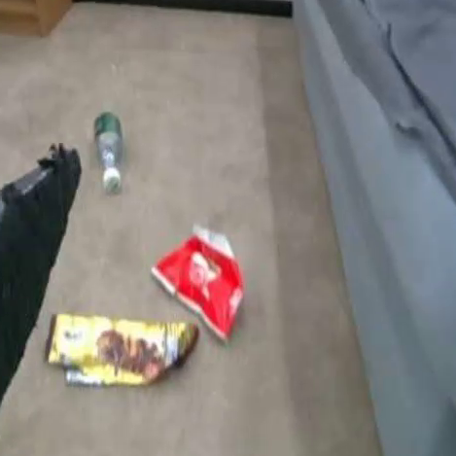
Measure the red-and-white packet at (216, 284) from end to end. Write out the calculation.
Actual span ≈ 13.2 cm
Edges: (179, 247), (238, 306)
Span in the image = sqrt((238 - 179)^2 + (306 - 247)^2) = 83 px
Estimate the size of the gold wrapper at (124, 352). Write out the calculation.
Actual span ≈ 18.7 cm
Edges: (48, 348), (186, 357)
Span in the image = sqrt((186 - 48)^2 + (357 - 348)^2) = 138 px
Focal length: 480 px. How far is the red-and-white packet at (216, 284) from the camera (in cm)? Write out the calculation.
Distance = focal length * actual span / span in the image = 480 * 13.2 / 83 = 76.3 cm
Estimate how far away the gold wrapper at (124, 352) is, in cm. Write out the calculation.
Distance = focal length * actual span / span in the image = 480 * 18.7 / 138 = 65.0 cm
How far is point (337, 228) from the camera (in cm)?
80.0
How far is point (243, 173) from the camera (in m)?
1.012
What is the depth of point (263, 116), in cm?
121.0
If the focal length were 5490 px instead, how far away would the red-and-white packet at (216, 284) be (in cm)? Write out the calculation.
Distance = focal length * actual span / span in the image = 5490 * 13.2 / 83 = 873.1 cm
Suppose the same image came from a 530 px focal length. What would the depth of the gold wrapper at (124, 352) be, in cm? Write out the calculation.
Distance = focal length * actual span / span in the image = 530 * 18.7 / 138 = 71.8 cm
